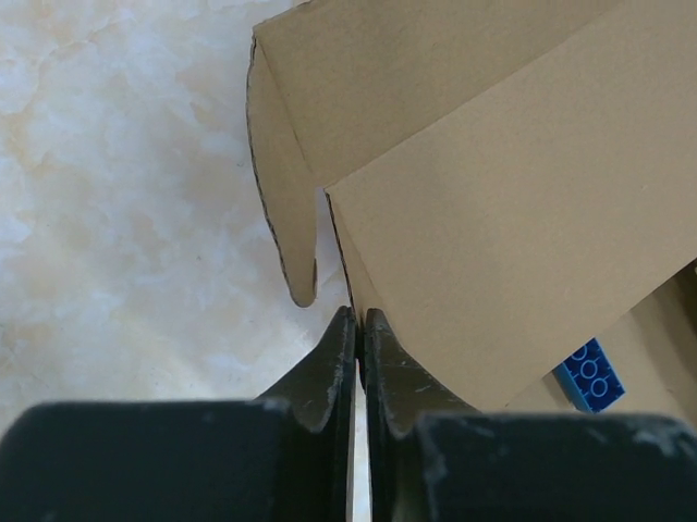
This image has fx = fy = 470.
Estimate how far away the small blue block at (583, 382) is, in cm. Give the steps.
Actual span ≈ 3.5 cm
Opposite edges: (567, 392), (611, 366)
Span in the image = √((611 − 567)² + (392 − 366)²) = 51 px
Depth = focal length × actual span ÷ span in the image = 470 × 3.5 ÷ 51 = 32.3 cm
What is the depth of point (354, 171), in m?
0.17
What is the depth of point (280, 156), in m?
0.15
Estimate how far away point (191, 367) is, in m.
0.29
